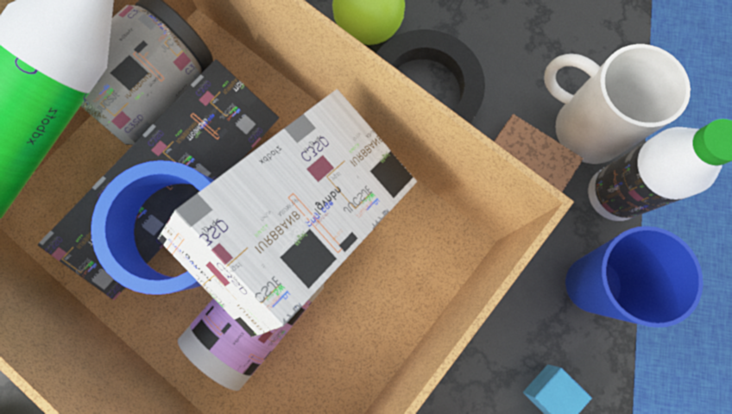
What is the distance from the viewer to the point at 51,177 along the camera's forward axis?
50.2 centimetres

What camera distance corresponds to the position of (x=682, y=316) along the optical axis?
381 millimetres

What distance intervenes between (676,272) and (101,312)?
0.498 metres

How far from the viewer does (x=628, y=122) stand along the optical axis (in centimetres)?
41.4

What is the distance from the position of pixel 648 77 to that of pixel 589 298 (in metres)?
0.205

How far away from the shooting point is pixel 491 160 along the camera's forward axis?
0.350 m

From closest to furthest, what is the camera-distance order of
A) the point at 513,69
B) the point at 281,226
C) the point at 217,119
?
the point at 281,226, the point at 217,119, the point at 513,69

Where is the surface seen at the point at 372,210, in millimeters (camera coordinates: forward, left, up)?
(358, -4, -3)

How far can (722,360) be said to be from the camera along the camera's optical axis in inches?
45.10

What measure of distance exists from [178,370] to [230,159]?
198mm

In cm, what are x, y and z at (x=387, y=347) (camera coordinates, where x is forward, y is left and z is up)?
(47.0, -1.9, -12.8)

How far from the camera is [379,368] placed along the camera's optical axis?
0.466 m

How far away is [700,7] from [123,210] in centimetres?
150.3

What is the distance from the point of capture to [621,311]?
1.251ft

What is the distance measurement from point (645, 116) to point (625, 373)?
0.780 feet

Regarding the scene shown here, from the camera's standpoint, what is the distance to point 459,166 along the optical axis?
1.311ft

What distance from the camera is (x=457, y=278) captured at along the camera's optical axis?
0.484 metres

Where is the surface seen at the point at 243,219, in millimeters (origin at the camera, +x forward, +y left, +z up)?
(309, 73, -8)

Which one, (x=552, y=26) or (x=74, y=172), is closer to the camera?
(x=74, y=172)

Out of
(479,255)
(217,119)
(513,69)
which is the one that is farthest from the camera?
(513,69)

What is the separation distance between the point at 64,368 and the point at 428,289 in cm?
29.6

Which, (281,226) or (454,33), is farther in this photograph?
(454,33)
